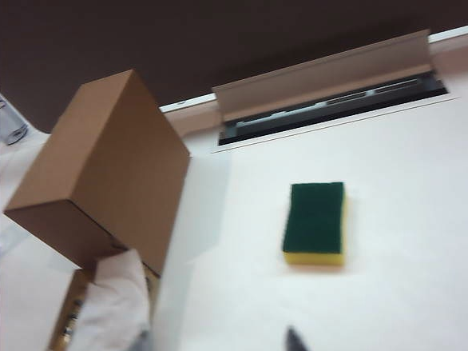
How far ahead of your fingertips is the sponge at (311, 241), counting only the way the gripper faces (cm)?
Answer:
About 26.6 cm.
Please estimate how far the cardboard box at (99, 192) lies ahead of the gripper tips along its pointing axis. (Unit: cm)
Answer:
27.7 cm more.
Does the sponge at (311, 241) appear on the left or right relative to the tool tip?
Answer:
Right.
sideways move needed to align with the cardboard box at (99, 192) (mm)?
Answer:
169 mm left, more or less.
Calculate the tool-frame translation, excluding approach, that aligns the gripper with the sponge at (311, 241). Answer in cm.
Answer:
Move 6.9 cm right and 18.8 cm down.
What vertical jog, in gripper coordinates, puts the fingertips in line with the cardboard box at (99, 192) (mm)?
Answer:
Go 130 mm down.
